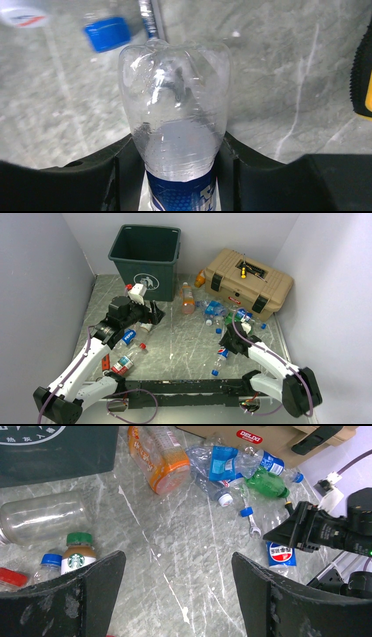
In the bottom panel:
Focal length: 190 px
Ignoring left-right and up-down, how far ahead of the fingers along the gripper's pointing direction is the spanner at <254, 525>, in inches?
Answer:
The remaining forward travel before the fingers are even with the spanner at <254, 525> is 10.1 inches.
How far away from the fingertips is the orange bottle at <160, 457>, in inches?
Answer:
Right now, the orange bottle at <160, 457> is 10.3 inches from the gripper tips.
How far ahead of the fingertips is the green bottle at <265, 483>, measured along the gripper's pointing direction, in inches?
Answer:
Along the gripper's pointing direction, the green bottle at <265, 483> lies ahead of the fingertips by 13.6 inches.
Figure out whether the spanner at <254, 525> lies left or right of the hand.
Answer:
To reach the spanner at <254, 525>, the hand has to go right.
